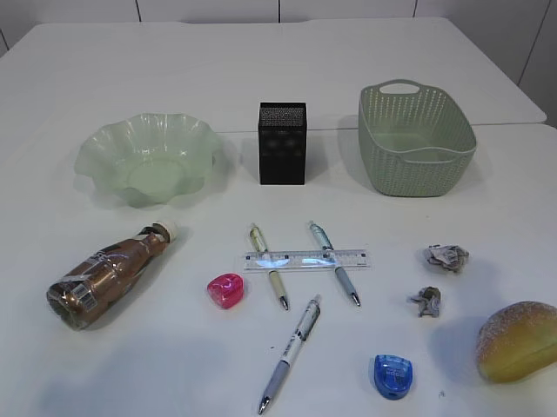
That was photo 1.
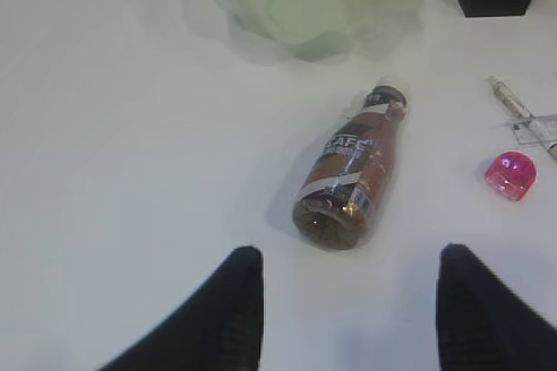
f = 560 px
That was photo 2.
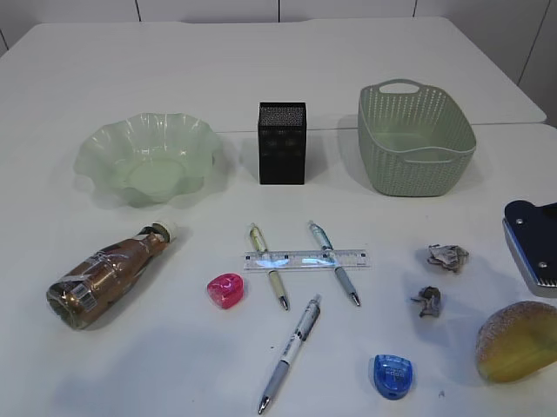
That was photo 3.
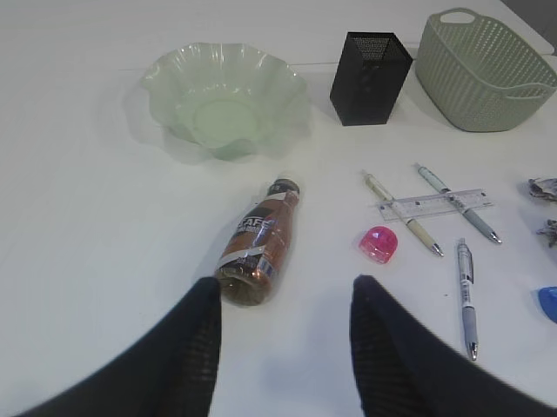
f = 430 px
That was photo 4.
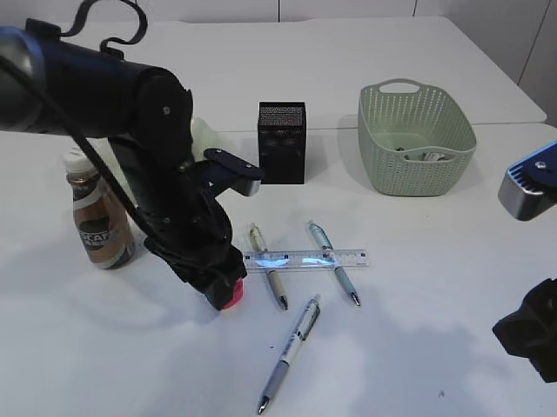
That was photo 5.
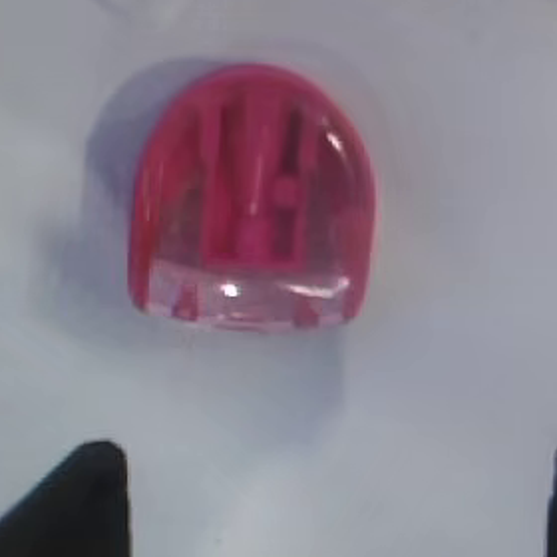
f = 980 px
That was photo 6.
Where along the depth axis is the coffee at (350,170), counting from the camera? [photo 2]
I'd estimate 15.8 inches.
